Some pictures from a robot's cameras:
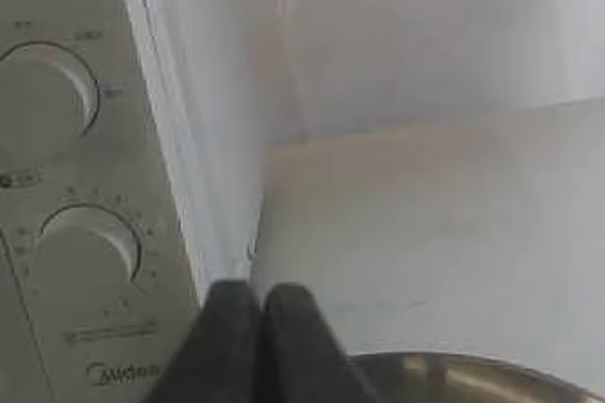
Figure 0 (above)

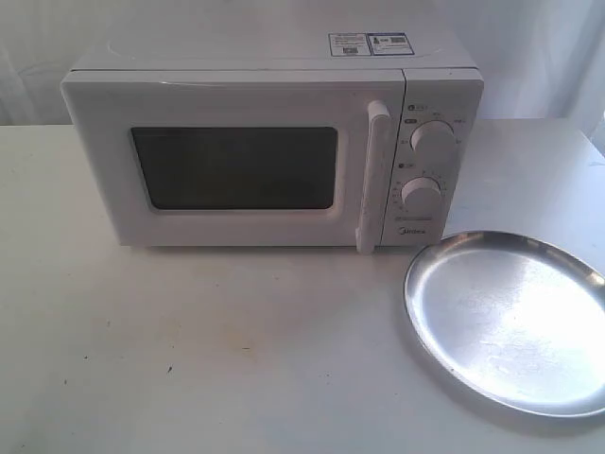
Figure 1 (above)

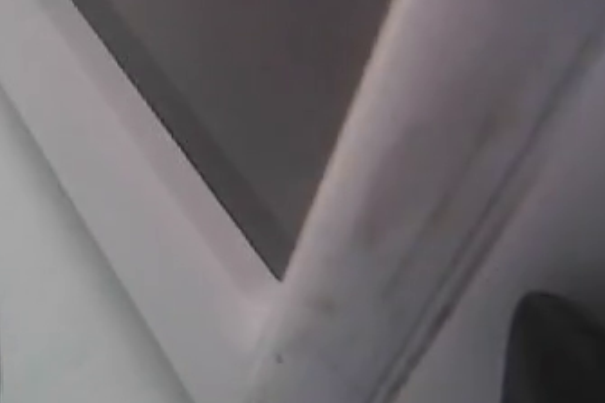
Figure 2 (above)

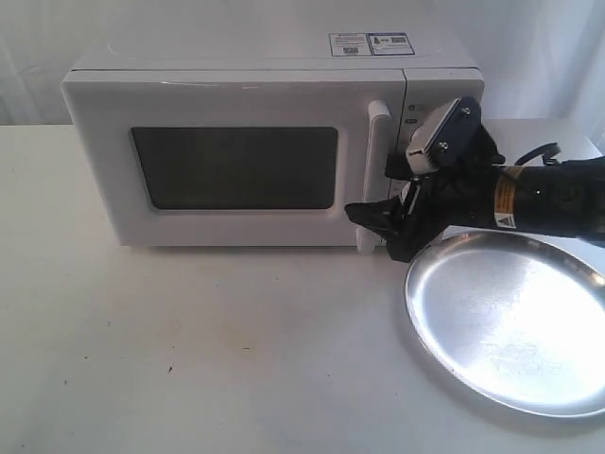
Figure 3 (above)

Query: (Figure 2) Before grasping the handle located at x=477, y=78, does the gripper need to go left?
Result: no
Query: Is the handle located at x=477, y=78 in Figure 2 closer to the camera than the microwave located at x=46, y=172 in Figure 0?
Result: yes
